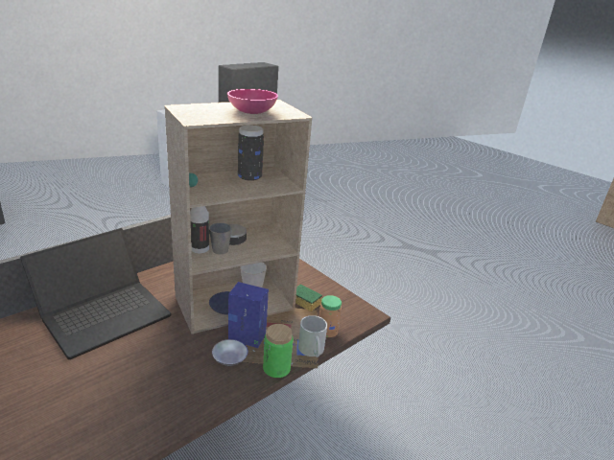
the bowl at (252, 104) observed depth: 1.20 m
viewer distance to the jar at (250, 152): 1.33 m
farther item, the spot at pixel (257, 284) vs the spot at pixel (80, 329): The spot at pixel (257, 284)
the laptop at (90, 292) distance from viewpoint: 1.47 m
